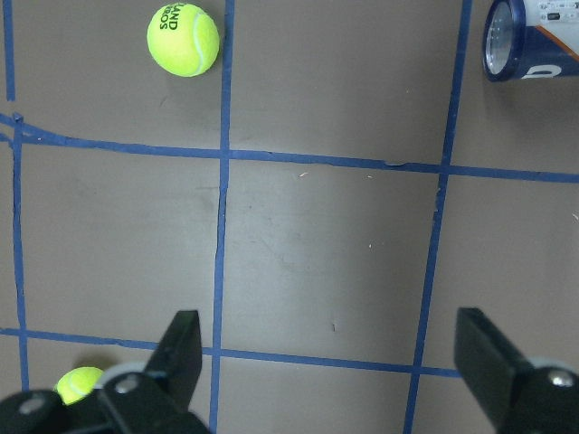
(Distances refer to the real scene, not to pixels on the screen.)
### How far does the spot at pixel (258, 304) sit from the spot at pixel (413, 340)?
approximately 7.3 in

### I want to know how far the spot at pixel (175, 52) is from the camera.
approximately 15.3 in

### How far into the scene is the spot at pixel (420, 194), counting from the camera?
approximately 18.2 in

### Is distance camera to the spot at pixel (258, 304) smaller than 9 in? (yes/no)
no

